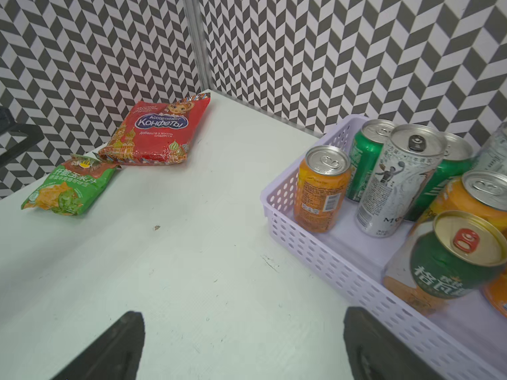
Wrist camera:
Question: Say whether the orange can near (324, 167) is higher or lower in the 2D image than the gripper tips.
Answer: higher

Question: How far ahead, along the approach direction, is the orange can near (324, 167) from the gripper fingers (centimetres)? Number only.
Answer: 20.0

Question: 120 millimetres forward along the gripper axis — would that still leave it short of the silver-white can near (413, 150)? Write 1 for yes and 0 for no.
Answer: 1

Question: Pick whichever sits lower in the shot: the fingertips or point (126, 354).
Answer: point (126, 354)

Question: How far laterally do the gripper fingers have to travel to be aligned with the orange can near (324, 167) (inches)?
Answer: right by 4.6

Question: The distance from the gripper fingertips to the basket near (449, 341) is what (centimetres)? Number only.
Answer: 22.0

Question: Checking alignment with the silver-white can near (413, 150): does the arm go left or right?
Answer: right

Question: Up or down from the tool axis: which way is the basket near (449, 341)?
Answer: down

